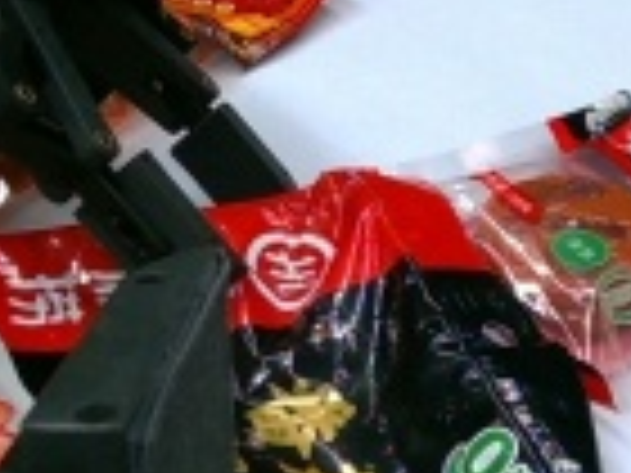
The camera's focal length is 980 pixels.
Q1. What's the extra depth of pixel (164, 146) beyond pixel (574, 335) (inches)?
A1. Pixel (164, 146) is farther by 3.8 in.

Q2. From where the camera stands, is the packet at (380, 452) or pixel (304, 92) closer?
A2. The packet at (380, 452) is nearer.

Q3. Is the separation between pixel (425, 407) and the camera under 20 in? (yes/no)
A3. Yes

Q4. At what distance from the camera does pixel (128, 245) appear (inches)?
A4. Somewhere near 9.6 in.

